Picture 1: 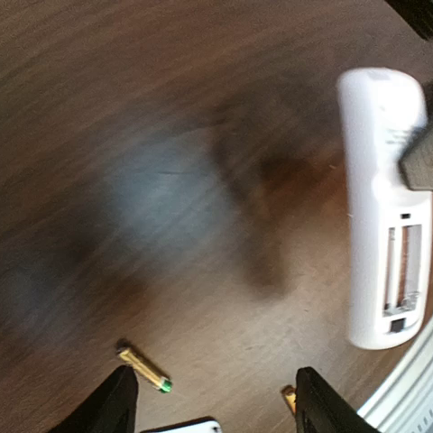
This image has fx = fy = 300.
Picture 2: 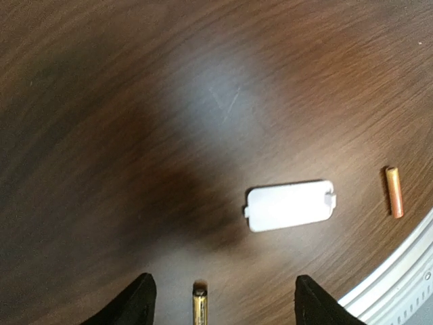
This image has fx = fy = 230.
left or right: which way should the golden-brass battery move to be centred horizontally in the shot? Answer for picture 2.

left

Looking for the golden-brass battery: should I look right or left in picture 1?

left

